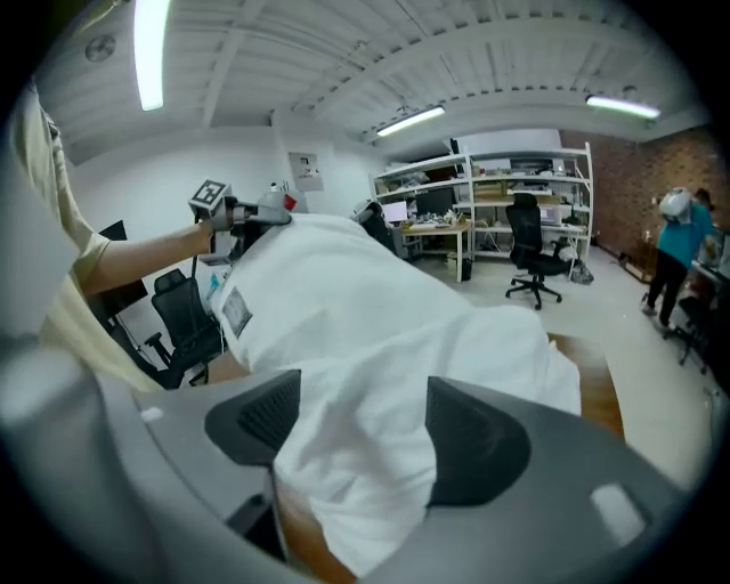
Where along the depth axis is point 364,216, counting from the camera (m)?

~1.407 metres

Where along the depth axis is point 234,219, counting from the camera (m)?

~0.241 metres

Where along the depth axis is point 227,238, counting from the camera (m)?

~0.251 metres

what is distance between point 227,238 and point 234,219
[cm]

~3.7 centimetres

